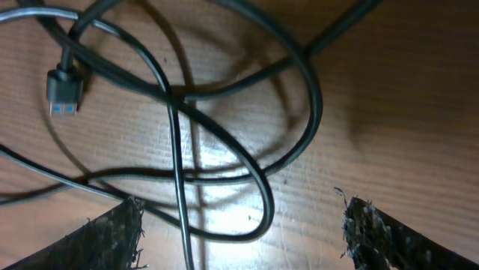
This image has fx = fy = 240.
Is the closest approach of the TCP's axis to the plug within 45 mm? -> no
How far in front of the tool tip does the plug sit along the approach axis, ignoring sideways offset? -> 48 mm in the pointing direction.
